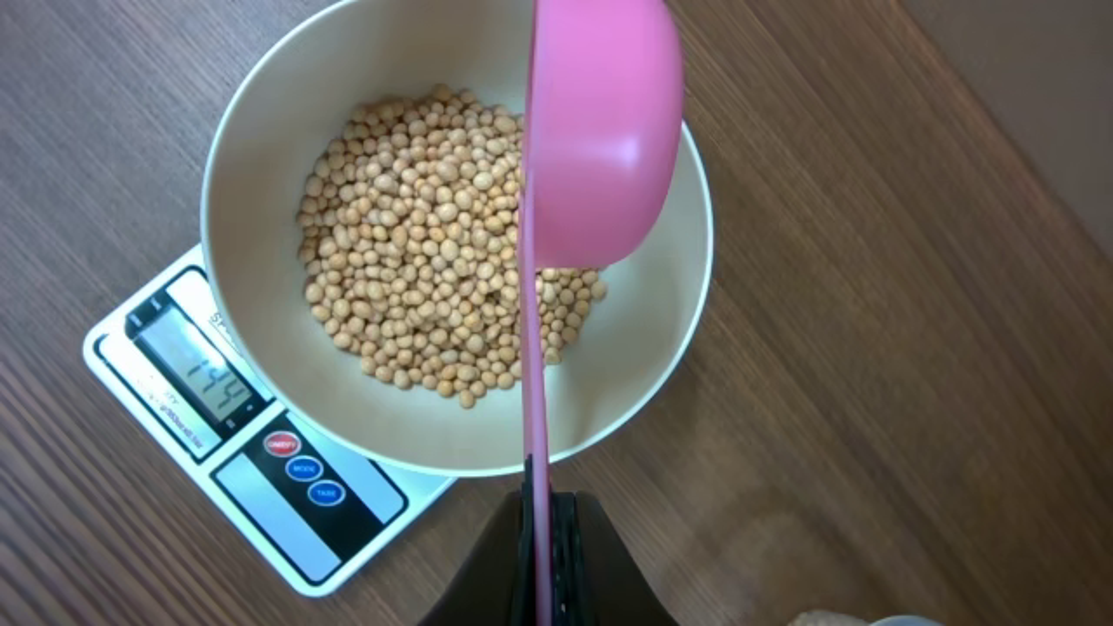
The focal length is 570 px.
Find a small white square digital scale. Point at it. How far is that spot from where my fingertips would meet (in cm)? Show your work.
Where the fingertips would meet: at (549, 519), depth ≈ 9.5 cm
Small white square digital scale: at (319, 503), depth ≈ 24.3 cm
Ahead = object depth − fingertip depth = 24.3 − 9.5 = 14.8 cm
Right of the fingertips ≈ -10.0 cm
Down from the fingertips ≈ 4.8 cm
Straight-line distance = √(ahead² + right² + down²) = √(14.8² + (-10.0)² + 4.8²) = 18.5 cm
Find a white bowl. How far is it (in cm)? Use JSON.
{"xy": [369, 51], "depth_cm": 20.5}
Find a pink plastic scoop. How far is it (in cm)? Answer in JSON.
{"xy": [604, 96], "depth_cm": 10.1}
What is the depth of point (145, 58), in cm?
26.5
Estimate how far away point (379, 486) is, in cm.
24.5
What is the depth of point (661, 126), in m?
0.104
